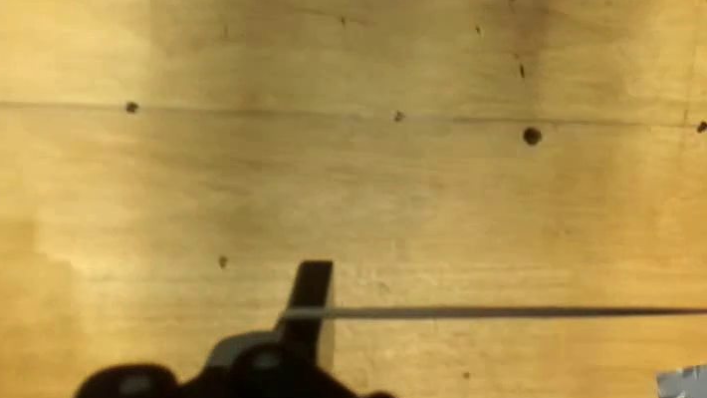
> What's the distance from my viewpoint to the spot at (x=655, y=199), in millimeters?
379 millimeters
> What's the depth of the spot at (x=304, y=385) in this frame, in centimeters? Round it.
11 centimeters
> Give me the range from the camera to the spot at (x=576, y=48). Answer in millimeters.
358 millimeters
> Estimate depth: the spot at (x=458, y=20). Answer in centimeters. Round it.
35 centimeters
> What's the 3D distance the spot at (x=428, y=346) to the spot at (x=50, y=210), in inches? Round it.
8 inches
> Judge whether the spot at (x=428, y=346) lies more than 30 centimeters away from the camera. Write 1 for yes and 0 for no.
1
